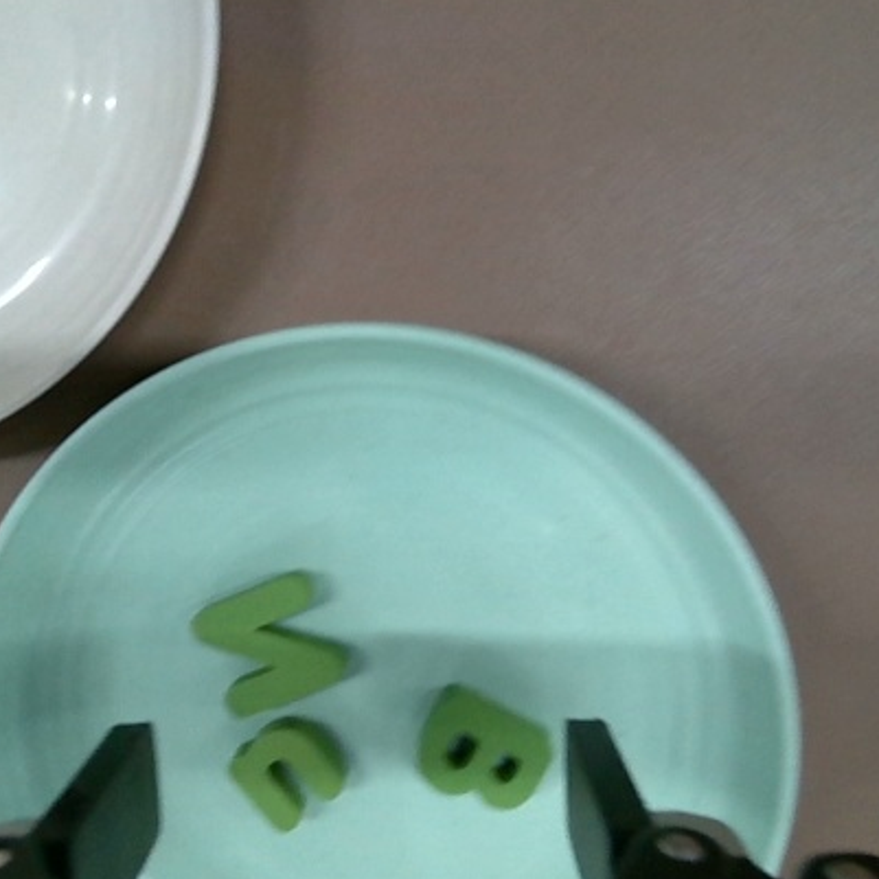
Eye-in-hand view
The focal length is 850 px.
To fit around the green letter at (487, 750), the fingers should spread 31 mm.
Measured from the camera, the green letter at (487, 750) is 206 mm away.
